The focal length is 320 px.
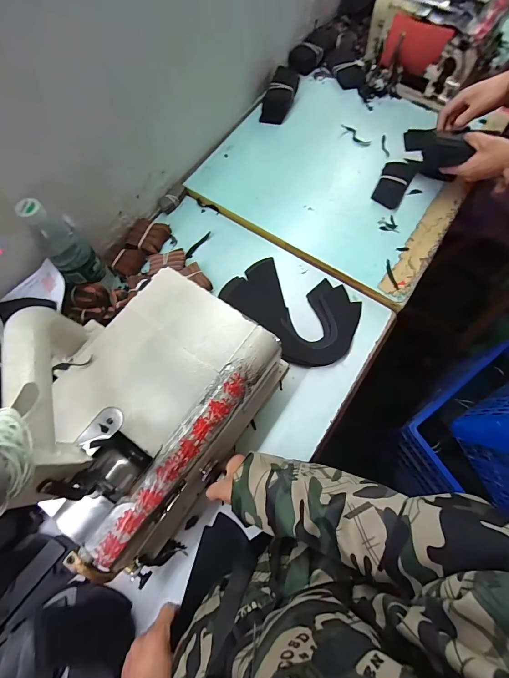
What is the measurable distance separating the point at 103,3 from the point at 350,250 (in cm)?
57.2

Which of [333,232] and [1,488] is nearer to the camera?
[1,488]

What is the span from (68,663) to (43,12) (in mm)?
903

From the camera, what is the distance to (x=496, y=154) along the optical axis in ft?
1.90

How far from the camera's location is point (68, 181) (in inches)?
20.44

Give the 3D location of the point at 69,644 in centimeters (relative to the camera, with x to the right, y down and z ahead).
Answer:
(-26.0, 42.9, 44.7)

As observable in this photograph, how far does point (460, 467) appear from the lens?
0.93m

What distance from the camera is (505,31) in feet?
2.90

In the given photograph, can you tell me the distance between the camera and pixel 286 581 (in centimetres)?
36.5

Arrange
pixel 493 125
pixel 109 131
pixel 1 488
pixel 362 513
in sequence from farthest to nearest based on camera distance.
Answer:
pixel 493 125, pixel 109 131, pixel 362 513, pixel 1 488

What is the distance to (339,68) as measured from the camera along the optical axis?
0.81 meters

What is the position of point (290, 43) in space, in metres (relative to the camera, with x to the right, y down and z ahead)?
(0.089, -0.726, 0.780)

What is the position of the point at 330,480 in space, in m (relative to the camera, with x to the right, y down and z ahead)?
(0.098, 0.182, 0.410)

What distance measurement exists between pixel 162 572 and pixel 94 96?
2.493 feet

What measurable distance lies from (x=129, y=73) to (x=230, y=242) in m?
0.33

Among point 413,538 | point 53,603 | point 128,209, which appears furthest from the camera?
point 128,209

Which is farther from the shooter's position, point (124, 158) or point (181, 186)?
point (181, 186)

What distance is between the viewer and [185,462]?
0.40m

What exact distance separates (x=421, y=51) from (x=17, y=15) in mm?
782

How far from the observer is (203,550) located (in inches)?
18.33

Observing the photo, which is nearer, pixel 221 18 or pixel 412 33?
pixel 221 18

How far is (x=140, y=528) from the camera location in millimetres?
377

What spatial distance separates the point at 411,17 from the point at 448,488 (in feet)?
3.75
